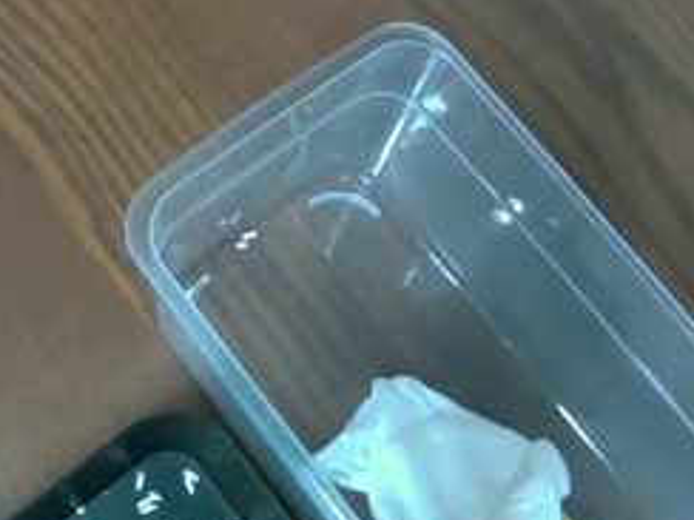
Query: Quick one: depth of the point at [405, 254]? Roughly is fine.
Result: 16 inches
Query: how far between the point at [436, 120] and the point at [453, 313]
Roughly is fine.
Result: 3 inches
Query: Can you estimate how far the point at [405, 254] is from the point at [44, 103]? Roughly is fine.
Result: 7 inches
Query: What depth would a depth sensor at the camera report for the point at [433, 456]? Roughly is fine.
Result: 14 inches
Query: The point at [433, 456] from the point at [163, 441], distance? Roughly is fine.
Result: 4 inches
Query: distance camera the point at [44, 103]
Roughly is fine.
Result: 15 inches
